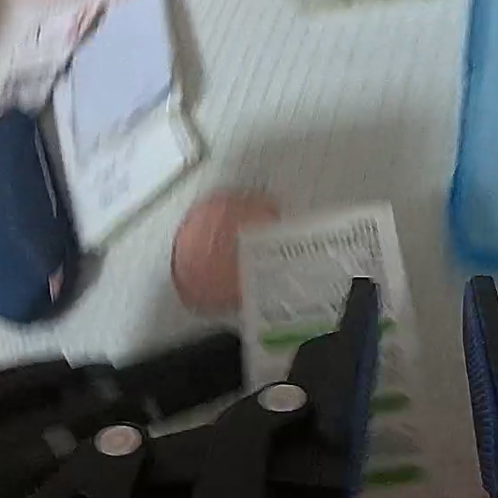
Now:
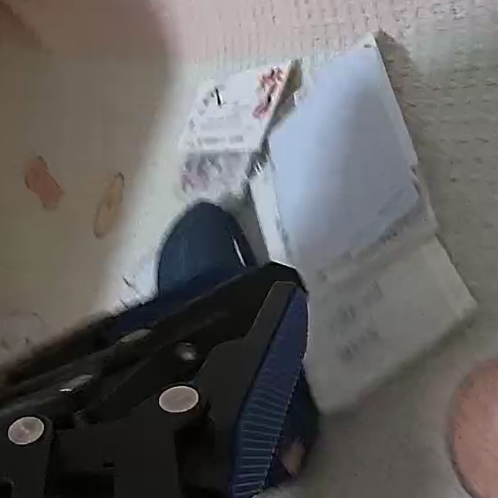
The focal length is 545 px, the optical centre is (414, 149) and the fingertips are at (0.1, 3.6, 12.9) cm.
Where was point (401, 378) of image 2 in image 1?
[141, 213]
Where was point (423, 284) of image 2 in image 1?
[164, 142]
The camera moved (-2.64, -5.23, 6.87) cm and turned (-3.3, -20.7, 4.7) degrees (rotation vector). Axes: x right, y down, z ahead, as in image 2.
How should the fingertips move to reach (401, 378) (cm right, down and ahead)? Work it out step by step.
Match in image 1: (141, 213)
Lens distortion: noticeable, but triangulation still works here
Without the rotation = (141, 213) rotated by (3.3, 20.7, -4.7) degrees = (362, 188)
Disparity in y = 188 - 378 = -190 px
Pixels from centre = 188 - 149 = 39 px
Depth = (focal length * move down - pixels from centre * move ahead) / disparity = (545 * (-5.23) - 39 * 6.87) / (-190) = (-2850.35 - 267.93) / (-190) = -3118.28 / (-190) = 16.4 cm
Right of the camera ≈ -0.4 cm
Down from the camera ≈ 7.4 cm
Offset = (right, down, depth) - fingertips = (-0.4, 7.4, 16.4) - (0.1, 3.6, 12.9) = (-0.5, 3.8, 3.5) cm
If I closed now, would that point be between the fingertips? no
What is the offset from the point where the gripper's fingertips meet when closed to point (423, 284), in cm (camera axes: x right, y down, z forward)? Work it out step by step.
Match in image 1: (164, 142)
Lens distortion: noticeable, but triangulation still works here
Without the rotation = (164, 142) rotated by (3.3, 20.7, -4.7) degrees = (375, 123)
Disparity in y = 123 - 284 = -161 px
Pixels from centre = 123 - 149 = -26 px
Depth = (focal length * move down - pixels from centre * move ahead) / disparity = (545 * (-5.23) - (-26) * 6.87) / (-161) = (-2850.35 - (-178.62)) / (-161) = -2671.73 / (-161) = 16.6 cm
Right of the camera = (x - centre x) * depth / focal length = (423 - 414) * 16.6 / 545 = 0.3 cm
Down from the camera = (y - centre y) * depth / focal length = (284 - 149) * 16.6 / 545 = 4.1 cm
Offset = (right, down, depth) - fingertips = (0.3, 4.1, 16.6) - (0.1, 3.6, 12.9) = (0.2, 0.5, 3.7) cm
If I closed now, would that point be between the fingertips? no
